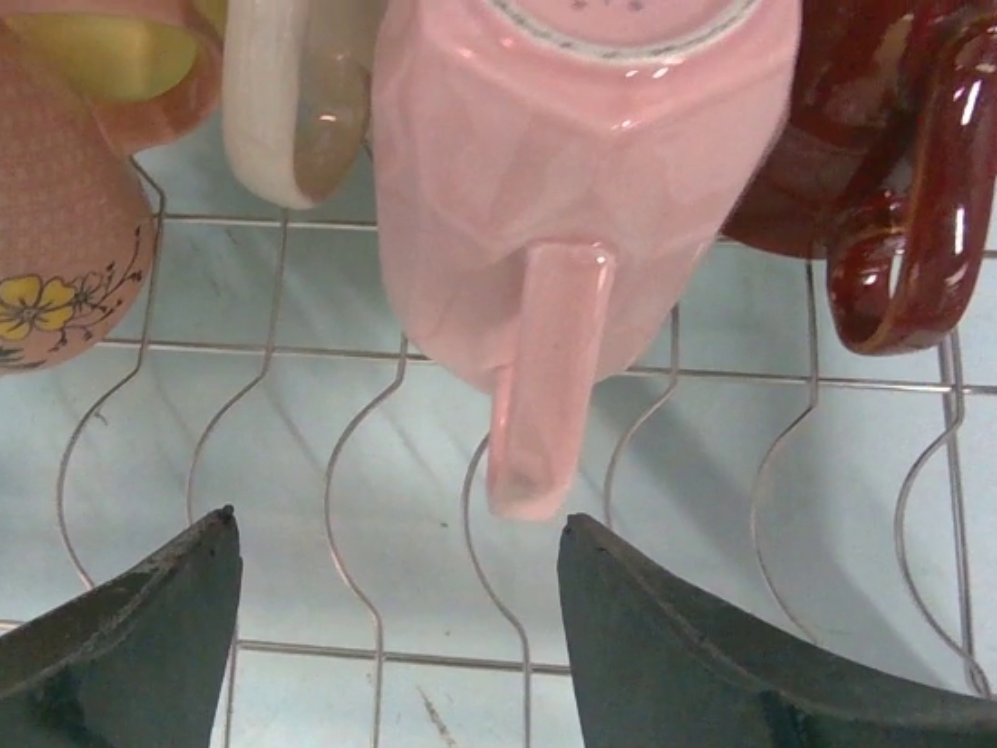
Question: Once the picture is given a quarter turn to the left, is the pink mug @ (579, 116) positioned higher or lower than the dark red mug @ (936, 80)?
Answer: lower

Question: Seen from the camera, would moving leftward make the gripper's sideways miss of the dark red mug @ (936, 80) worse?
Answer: yes

